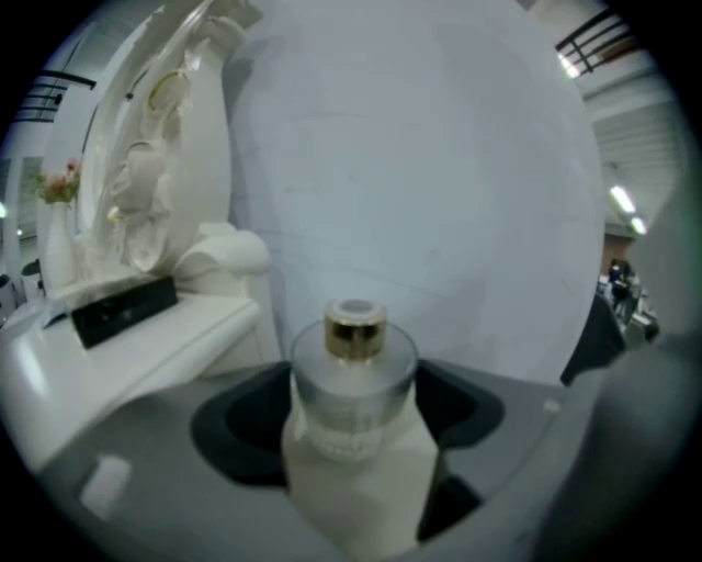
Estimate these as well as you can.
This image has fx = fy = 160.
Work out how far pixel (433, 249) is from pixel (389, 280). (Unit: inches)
Approx. 1.8 in
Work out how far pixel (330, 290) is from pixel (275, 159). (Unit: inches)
Approx. 4.9 in
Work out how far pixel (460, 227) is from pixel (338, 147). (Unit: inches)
Approx. 4.8 in
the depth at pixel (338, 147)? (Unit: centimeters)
Approx. 11.3 cm
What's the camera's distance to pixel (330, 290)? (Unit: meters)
Approx. 0.142 m
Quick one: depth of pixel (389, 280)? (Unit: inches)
Approx. 5.5 in
